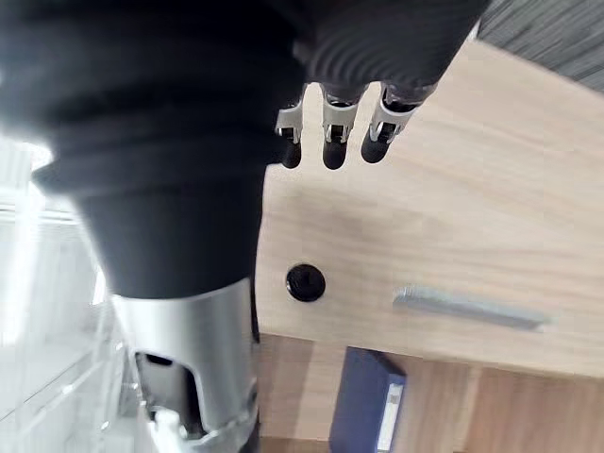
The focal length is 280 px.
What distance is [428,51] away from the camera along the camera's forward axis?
8.2cm

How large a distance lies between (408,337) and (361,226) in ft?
0.34

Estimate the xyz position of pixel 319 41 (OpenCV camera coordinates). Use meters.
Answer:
(0.006, -0.050, 0.072)

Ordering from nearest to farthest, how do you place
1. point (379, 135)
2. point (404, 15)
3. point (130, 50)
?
1. point (130, 50)
2. point (404, 15)
3. point (379, 135)

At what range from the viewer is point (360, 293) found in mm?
243

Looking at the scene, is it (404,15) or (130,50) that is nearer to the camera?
(130,50)

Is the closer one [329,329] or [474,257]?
[329,329]

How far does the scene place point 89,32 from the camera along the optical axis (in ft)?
0.14

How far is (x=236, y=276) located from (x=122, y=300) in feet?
0.09

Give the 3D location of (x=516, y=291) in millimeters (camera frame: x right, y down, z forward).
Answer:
(218, 52, 275)

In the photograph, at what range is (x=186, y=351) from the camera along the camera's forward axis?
0.06m

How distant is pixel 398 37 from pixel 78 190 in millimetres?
84

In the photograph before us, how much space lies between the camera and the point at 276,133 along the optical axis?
66mm

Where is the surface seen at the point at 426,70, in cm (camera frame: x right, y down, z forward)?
(4.2, -5.4, 9.0)

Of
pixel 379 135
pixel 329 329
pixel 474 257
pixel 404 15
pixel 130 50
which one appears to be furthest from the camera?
pixel 474 257

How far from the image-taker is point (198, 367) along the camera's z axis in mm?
65

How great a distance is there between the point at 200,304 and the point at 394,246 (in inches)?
8.88

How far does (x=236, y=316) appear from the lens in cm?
6.9

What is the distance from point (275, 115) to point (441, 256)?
25.1cm

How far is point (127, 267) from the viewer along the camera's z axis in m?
0.06

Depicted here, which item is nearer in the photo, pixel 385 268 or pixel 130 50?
pixel 130 50

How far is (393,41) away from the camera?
0.247 feet

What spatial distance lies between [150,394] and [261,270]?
0.16 meters
